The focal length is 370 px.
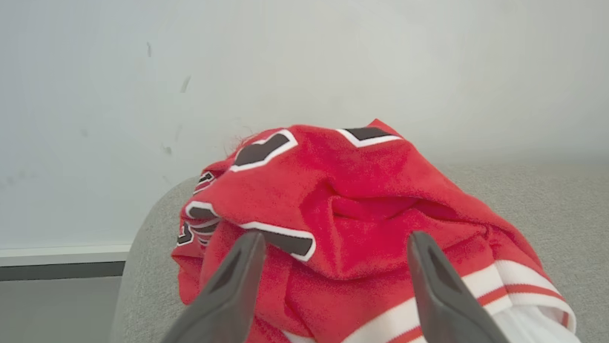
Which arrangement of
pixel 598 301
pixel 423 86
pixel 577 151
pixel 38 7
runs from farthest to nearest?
pixel 577 151
pixel 423 86
pixel 38 7
pixel 598 301

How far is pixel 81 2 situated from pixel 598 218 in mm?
520

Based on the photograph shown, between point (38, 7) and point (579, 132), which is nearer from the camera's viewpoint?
point (38, 7)

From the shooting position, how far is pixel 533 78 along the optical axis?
0.458 m

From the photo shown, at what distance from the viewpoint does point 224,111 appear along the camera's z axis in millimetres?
474

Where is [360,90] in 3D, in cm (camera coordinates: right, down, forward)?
(7.2, -9.9, 46.4)

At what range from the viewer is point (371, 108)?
479mm

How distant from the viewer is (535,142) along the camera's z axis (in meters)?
0.522

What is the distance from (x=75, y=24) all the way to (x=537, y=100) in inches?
21.71

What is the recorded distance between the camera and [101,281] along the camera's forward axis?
0.591 meters

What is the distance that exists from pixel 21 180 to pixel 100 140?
0.136m

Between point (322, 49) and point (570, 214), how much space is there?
306mm

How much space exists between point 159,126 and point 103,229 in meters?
0.215

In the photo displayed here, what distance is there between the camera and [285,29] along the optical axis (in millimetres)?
418

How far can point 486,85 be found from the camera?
0.463 meters

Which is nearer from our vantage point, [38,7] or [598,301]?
[598,301]

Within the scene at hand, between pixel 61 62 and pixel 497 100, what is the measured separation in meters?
0.518

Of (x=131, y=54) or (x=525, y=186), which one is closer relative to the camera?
(x=525, y=186)

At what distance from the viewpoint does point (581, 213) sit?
282 mm

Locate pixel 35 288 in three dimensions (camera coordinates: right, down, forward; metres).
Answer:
(-0.413, 0.179, 0.572)

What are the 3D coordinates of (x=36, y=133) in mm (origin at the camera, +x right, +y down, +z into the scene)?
(-320, -44, 478)

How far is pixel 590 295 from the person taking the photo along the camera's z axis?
214mm

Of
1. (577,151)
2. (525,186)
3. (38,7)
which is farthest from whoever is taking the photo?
(577,151)
